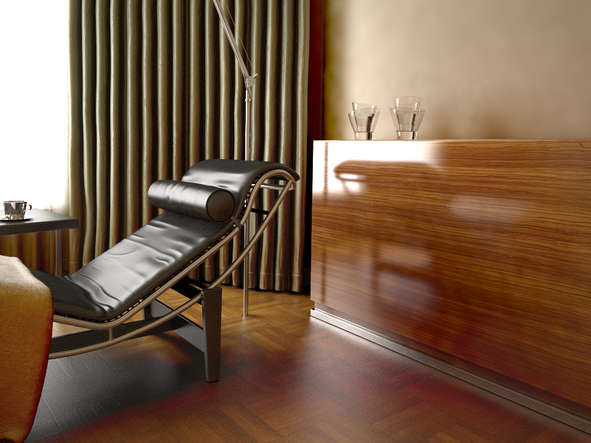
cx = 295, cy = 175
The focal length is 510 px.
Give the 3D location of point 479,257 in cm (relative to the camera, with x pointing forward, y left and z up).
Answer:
(182, -66, -29)

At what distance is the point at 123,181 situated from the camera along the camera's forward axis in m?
3.17

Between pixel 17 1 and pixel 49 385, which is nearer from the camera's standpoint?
pixel 49 385

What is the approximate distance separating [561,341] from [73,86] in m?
2.89

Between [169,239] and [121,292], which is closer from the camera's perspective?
[121,292]

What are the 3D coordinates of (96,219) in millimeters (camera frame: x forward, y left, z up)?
(3216, 1254, -277)

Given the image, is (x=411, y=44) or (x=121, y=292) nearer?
(x=121, y=292)

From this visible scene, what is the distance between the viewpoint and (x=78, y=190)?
3.21 metres

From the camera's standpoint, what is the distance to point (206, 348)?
1.84 meters

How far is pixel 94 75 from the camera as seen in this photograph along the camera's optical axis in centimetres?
316

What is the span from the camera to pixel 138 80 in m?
3.11

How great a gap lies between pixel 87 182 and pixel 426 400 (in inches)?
92.7

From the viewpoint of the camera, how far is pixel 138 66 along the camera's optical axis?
310 cm

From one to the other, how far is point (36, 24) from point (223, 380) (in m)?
2.47

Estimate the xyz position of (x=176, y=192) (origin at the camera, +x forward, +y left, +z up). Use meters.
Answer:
(2.05, 0.48, -0.07)

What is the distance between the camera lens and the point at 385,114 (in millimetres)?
2756

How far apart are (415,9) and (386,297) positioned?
144 centimetres

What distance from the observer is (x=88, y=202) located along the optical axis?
3.17 m

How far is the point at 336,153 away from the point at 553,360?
1230 mm

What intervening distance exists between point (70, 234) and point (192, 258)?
5.70 feet

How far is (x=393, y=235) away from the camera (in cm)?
214

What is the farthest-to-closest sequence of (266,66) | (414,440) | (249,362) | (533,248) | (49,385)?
(266,66), (249,362), (49,385), (533,248), (414,440)

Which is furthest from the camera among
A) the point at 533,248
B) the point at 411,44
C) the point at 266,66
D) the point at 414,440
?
the point at 266,66
